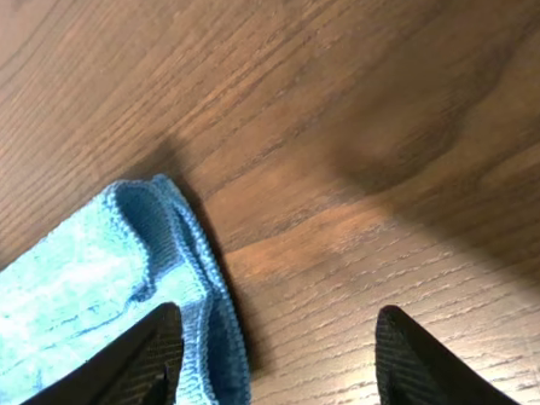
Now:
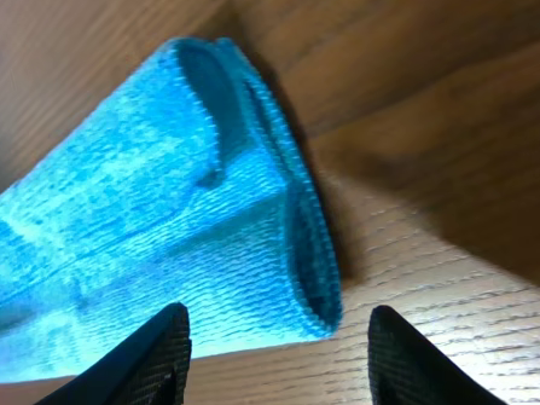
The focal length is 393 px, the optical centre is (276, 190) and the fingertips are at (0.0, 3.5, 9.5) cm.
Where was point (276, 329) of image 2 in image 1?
out of view
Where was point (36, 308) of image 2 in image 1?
[0, 398]
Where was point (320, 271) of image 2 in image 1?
[233, 365]
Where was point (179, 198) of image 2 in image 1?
[123, 303]
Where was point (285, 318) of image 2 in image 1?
out of view
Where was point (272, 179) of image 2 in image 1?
[196, 288]
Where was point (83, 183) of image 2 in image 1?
[46, 286]
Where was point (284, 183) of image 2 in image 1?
[205, 291]
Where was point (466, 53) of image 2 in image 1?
[328, 198]
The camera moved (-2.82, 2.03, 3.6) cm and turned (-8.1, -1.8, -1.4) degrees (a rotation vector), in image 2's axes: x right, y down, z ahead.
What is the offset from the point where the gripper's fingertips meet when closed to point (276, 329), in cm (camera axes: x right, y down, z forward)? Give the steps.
Match in image 1: out of view, so can't triangulate
Depth by eye ≈ 12.0 cm
Right of the camera = (x - centre x) · depth / focal length = (276 - 276) · 12.0 / 393 = 0.0 cm
Down from the camera = (y - centre y) · depth / focal length = (329 - 190) · 12.0 / 393 = 4.2 cm
From the fingertips = (right, down, depth) - fingertips = (0.0, 4.2, 12.0) - (0.0, 3.5, 9.5) = (0.0, 0.7, 2.5) cm
Between the fingers? no
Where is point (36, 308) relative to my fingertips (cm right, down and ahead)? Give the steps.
Match in image 1: (0, 398)
Lens distortion: small
Without the rotation = (0, 398) rotated by (8.1, 1.8, 1.4) degrees = (30, 322)
Parallax in y = 322 - 308 = 14 px
Pixels from centre = 322 - 190 = 132 px
Depth = (focal length · move down - pixels from centre · move ahead) / parallax = (393 · 2.03 - 132 · 3.6) / 14 = (797.79 - 475.2) / 14 = 322.59 / 14 = 23.0 cm
Right of the camera ≈ -14.2 cm
Down from the camera ≈ 7.0 cm
From the fingertips = (right, down, depth) - fingertips = (-14.2, 7.0, 23.0) - (0.0, 3.5, 9.5) = (-14.2, 3.5, 13.5) cm
Between the fingers? no
